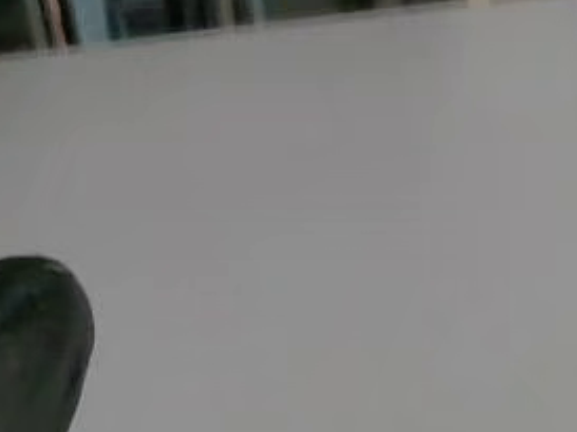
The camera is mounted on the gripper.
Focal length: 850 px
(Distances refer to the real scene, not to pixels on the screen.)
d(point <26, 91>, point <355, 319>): 0.58 meters
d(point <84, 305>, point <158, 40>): 0.80 meters
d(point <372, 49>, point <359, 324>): 0.54 meters
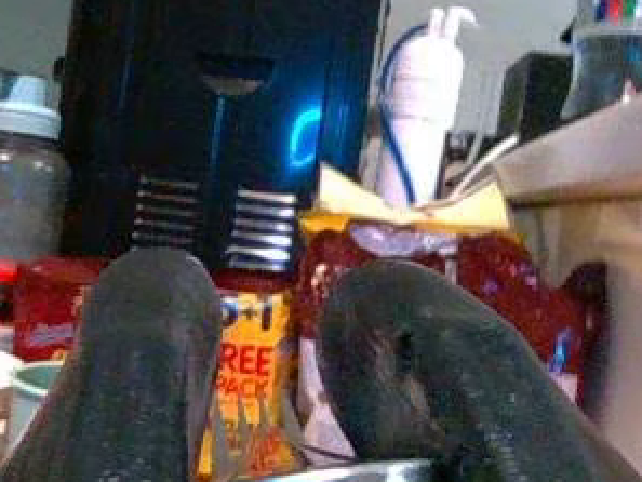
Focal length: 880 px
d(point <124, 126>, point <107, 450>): 0.69 meters
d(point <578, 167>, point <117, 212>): 0.39 meters
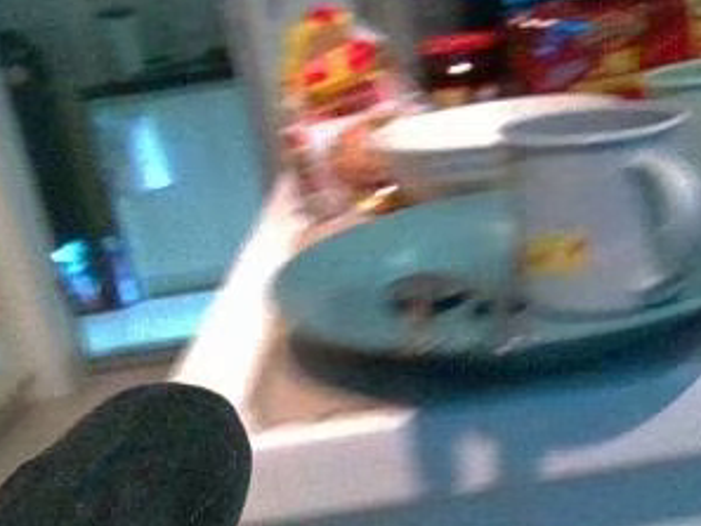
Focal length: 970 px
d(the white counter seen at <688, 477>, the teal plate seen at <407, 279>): 0.17 meters
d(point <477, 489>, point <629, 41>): 0.40 meters
